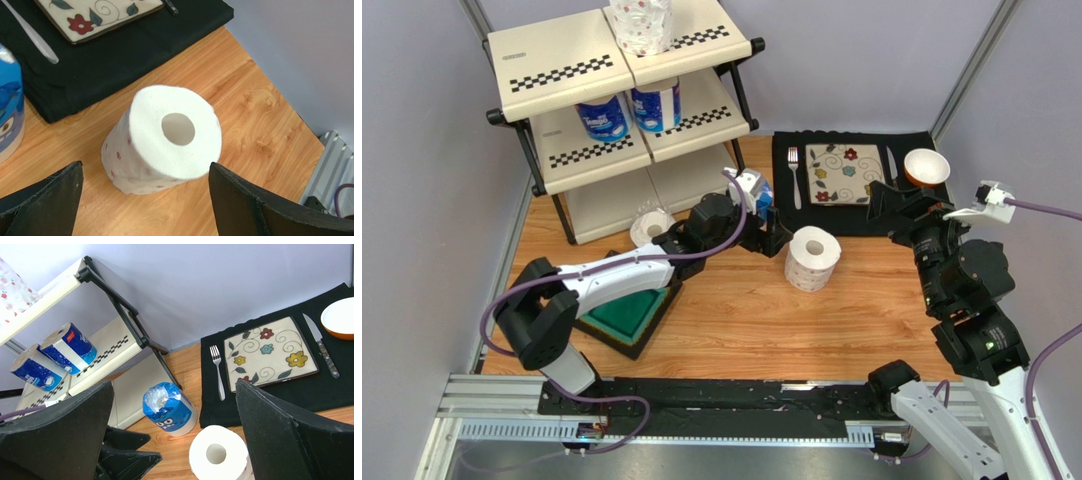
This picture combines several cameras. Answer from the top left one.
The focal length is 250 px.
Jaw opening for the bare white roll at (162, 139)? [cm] Approximately 10.4 centimeters.
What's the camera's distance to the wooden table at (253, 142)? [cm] It's about 45.8 centimeters away.
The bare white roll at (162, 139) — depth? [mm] 243 millimeters.
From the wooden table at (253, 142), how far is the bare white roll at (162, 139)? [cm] About 28.3 centimeters, straight-line.
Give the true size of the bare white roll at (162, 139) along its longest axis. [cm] 14.7 centimeters, roughly.
